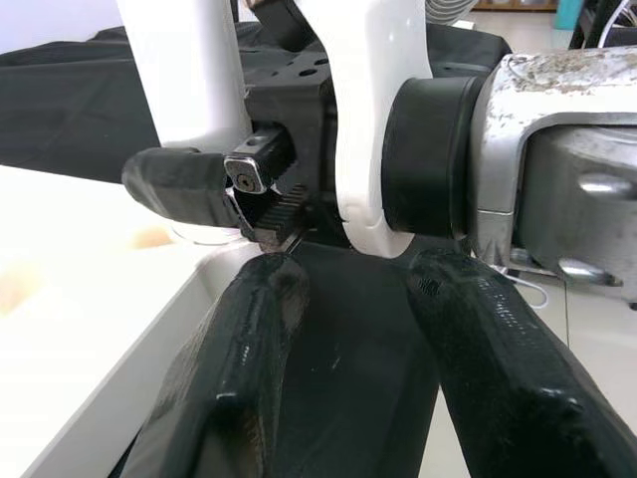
Depth reading at the spot at pixel (204, 188)? (in inches)
The camera is 4.7 in from the spot at pixel (204, 188).
Depth reading at the spot at pixel (171, 108)? (in inches)
The camera is 5.3 in from the spot at pixel (171, 108).
Depth reading at the spot at pixel (411, 230)? (in inches)
The camera is 4.3 in from the spot at pixel (411, 230).
